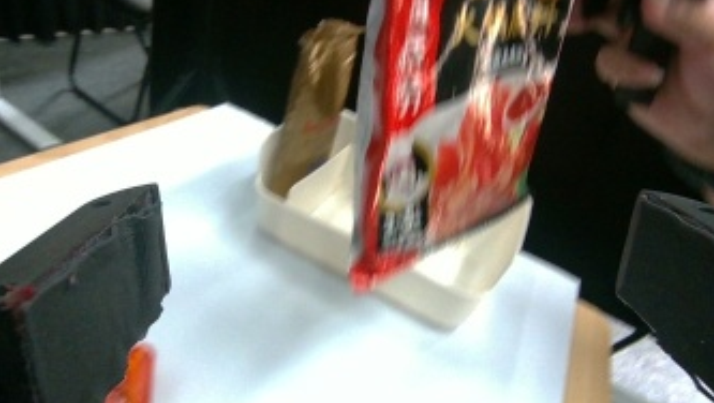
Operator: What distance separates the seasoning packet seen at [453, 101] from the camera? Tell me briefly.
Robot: I'd estimate 244 mm.
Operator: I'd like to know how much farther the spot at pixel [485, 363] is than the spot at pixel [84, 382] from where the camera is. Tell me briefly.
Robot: Estimated 325 mm.
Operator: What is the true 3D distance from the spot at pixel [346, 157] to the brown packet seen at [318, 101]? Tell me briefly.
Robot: About 99 mm apart.
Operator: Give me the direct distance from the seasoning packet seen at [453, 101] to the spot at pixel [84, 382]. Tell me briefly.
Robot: That's roughly 215 mm.
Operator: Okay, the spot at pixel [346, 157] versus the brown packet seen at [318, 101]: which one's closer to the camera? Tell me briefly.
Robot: Looks like the brown packet seen at [318, 101].
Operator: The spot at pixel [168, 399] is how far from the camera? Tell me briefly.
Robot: It's 289 mm away.
